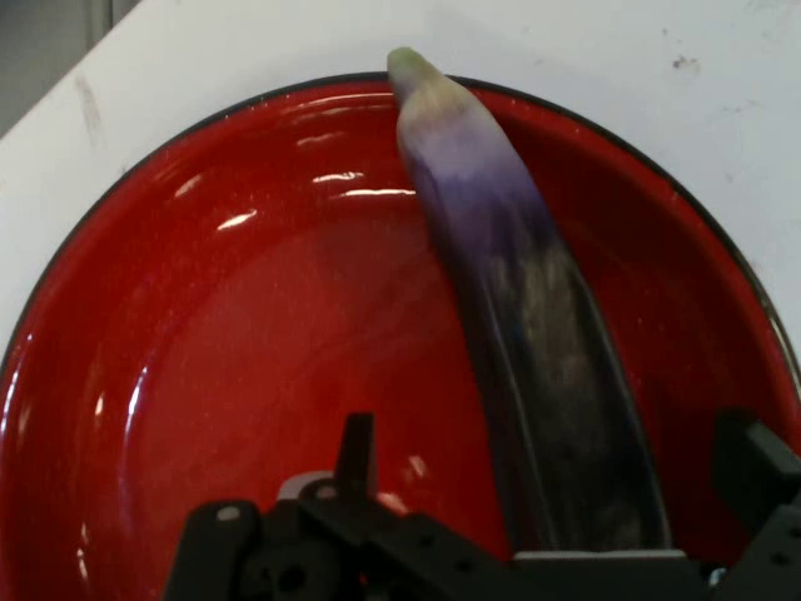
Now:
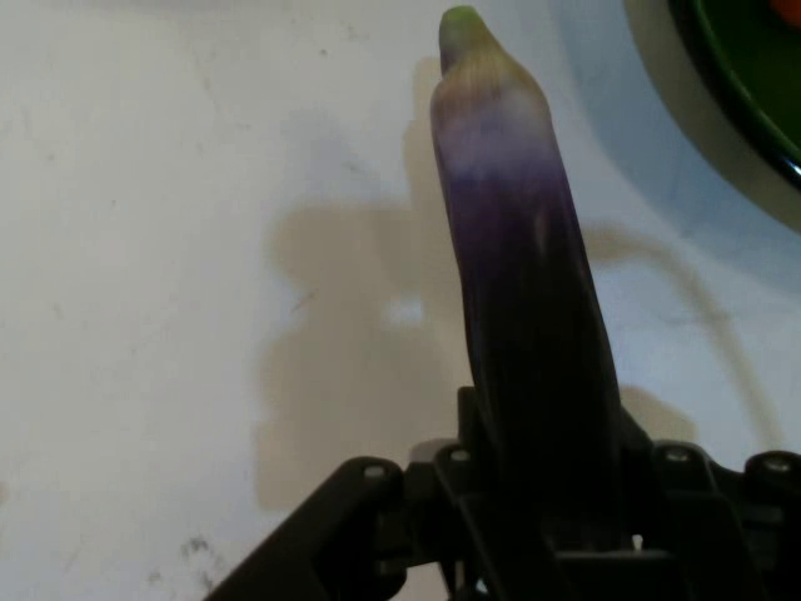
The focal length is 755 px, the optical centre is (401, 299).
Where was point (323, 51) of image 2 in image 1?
out of view
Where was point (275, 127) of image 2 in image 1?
out of view
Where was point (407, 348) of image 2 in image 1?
out of view
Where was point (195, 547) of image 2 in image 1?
out of view
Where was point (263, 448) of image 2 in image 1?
out of view
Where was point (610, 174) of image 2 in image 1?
out of view
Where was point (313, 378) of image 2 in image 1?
out of view
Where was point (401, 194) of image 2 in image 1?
out of view
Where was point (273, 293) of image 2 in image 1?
out of view
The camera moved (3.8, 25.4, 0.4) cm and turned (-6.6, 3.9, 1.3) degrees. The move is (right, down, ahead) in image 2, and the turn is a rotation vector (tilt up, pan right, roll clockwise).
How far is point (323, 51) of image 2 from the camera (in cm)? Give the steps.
In image 1: out of view, so can't triangulate
Estimated depth: about 24.8 cm
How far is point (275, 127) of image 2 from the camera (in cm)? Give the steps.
In image 1: out of view, so can't triangulate
Estimated depth: about 24.7 cm
